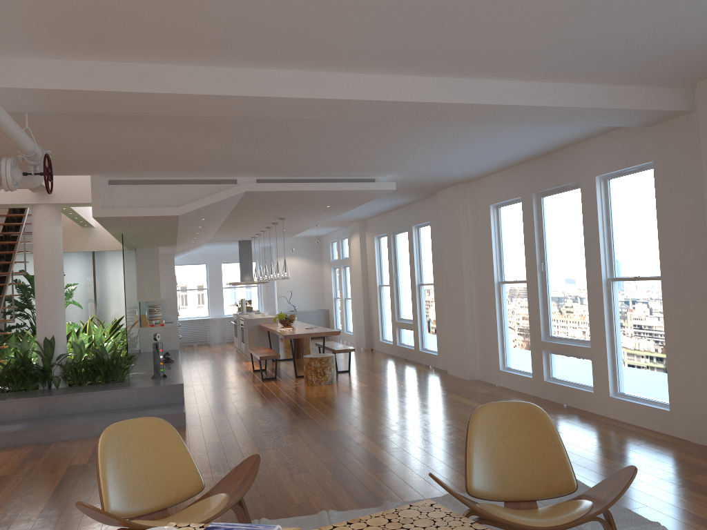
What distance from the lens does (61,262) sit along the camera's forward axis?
7452mm

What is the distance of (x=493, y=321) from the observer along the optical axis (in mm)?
7957

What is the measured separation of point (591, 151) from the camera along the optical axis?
5.97 meters

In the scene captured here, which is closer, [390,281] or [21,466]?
[21,466]

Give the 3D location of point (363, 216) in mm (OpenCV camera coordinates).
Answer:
(196, -953, 11984)

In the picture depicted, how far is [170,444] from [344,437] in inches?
99.0

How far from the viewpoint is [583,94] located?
177 inches

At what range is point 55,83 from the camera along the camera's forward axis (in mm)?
3475

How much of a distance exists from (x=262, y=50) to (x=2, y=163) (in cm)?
182

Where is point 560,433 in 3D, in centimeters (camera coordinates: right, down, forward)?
(183, 149, 541)

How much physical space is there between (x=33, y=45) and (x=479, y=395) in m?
5.84

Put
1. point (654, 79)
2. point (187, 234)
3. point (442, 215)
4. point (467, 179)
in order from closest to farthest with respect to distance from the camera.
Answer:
point (654, 79)
point (467, 179)
point (442, 215)
point (187, 234)

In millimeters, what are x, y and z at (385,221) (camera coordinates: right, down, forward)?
(616, -828, 11752)

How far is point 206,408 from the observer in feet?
24.4

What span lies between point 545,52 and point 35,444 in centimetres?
582

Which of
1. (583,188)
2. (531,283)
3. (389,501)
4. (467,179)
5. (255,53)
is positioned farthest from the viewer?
(467,179)

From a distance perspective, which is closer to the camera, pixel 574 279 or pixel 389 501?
pixel 389 501

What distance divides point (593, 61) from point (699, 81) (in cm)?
118

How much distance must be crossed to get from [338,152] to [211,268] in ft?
36.6

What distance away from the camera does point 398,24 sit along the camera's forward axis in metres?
3.26

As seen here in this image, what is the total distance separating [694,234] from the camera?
4.84 m

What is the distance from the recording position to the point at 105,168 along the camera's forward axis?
6.10m

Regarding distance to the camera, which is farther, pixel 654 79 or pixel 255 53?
pixel 654 79
